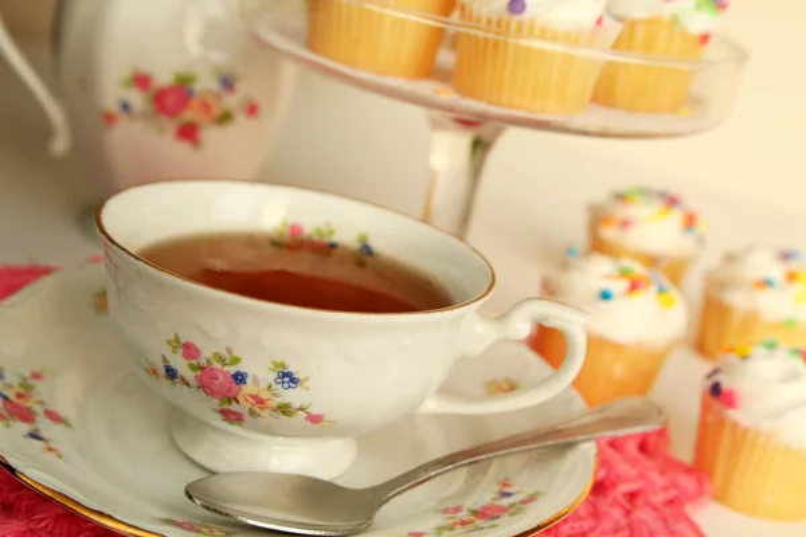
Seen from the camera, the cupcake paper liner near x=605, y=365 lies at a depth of 43.3 cm.
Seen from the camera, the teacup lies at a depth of 31.1 cm.
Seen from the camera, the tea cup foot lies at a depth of 33.8 cm.
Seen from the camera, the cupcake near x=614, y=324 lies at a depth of 43.5 cm.
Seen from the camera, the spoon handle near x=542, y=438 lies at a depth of 34.7 cm.
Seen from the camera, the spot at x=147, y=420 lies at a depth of 35.0 cm.
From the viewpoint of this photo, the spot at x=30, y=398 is 33.5 cm away.
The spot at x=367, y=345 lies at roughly 31.4 cm from the camera.
